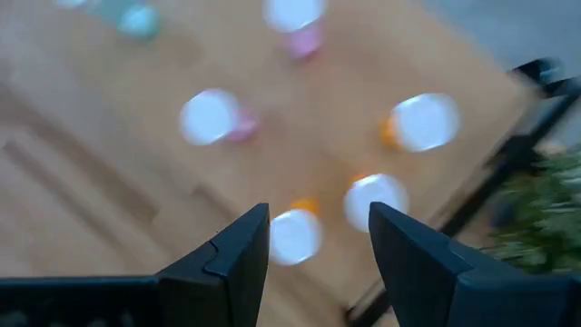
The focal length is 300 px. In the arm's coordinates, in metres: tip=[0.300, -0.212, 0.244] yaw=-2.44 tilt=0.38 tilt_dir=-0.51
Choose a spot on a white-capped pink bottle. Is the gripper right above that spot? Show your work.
White-capped pink bottle: pixel (293, 16)
Spot straight below the gripper: (330, 189)
Error right in the picture ≈ -0.018 m
Error up in the picture ≈ 0.092 m
Picture right, in the arm's axes = (cos(yaw), sin(yaw)) = (cos(-2.44), sin(-2.44)) = (-0.764, -0.645)
Picture up, in the arm's axes = (-sin(yaw), cos(yaw)) = (0.645, -0.764)
Move = error right · picture right + error up · picture up = -0.018 · (-0.764, -0.645) + 0.092 · (0.645, -0.764) = (0.073, -0.059) m
Target = tip + move = (0.300, -0.212) + (0.073, -0.059) = (0.373, -0.271) m
Length of the move = √(0.073² + (-0.059)²) = 0.094 m
Lined up (within 0.02 m)? 0.094 ≥ 0.02, so no
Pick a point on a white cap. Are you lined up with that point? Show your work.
White cap: pixel (295, 228)
Spot straight below the gripper: (330, 189)
Error right in the picture ≈ -0.016 m
Error up in the picture ≈ -0.015 m
Picture right, in the arm's axes = (cos(yaw), sin(yaw)) = (cos(-2.44), sin(-2.44)) = (-0.764, -0.645)
Picture up, in the arm's axes = (-sin(yaw), cos(yaw)) = (0.645, -0.764)
Move = error right · picture right + error up · picture up = -0.016 · (-0.764, -0.645) + (-0.015) · (0.645, -0.764) = (0.003, 0.022) m
Target = tip + move = (0.300, -0.212) + (0.003, 0.022) = (0.303, -0.190) m
Length of the move = √(0.003² + 0.022²) = 0.022 m
Lined up (within 0.02 m)? 0.022 ≥ 0.02, so no
